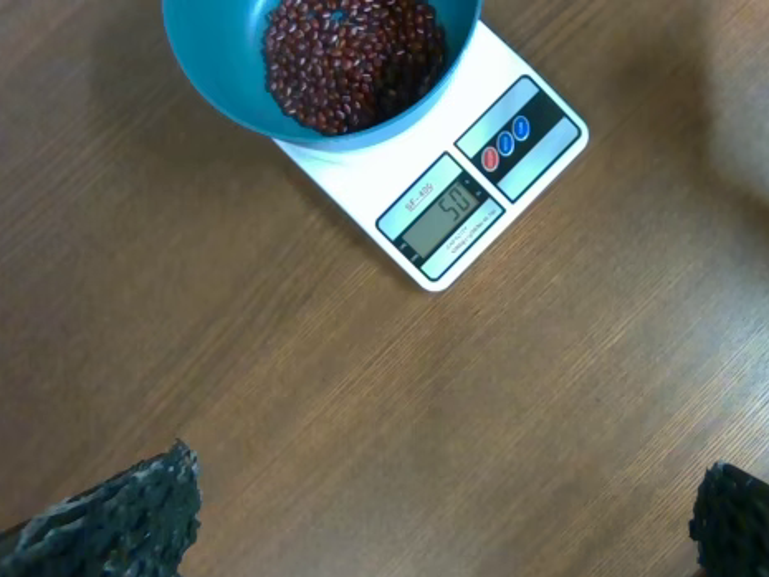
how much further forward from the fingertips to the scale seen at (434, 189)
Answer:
274 millimeters
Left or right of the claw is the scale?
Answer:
left
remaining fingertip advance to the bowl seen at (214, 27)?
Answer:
271 millimeters
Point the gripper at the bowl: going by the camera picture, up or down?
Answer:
up
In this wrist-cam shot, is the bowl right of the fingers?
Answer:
nope
